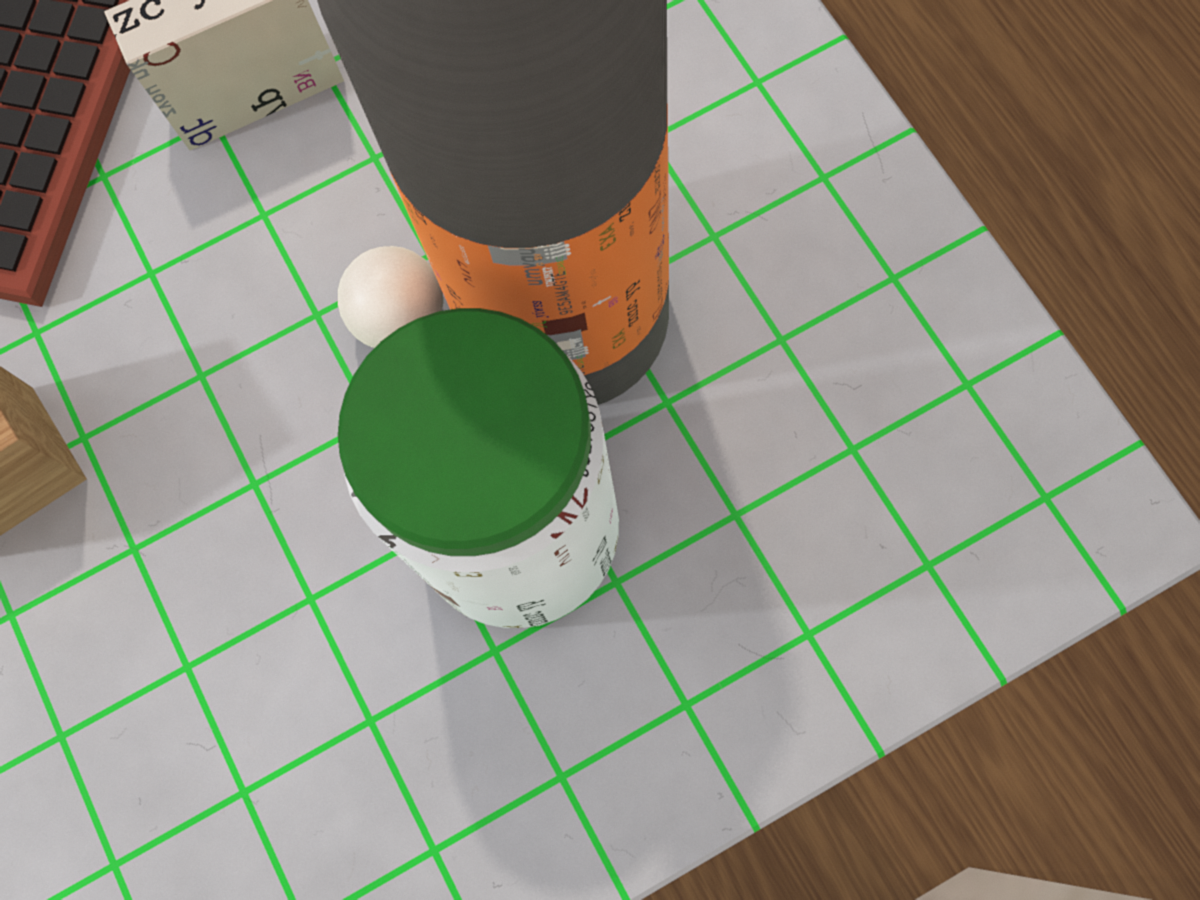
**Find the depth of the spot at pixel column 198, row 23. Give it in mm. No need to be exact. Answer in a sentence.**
That's 499mm.

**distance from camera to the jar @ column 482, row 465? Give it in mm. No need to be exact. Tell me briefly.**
Around 362mm.

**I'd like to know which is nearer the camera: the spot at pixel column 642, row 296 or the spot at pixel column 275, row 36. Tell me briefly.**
The spot at pixel column 642, row 296, I think.

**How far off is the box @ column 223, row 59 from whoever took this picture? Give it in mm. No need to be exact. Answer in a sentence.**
It's roughly 518mm from the lens.

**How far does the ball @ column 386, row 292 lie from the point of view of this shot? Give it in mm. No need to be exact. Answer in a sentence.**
I'd estimate 490mm.

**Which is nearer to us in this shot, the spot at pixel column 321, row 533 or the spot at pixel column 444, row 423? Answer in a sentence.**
The spot at pixel column 444, row 423 is closest.

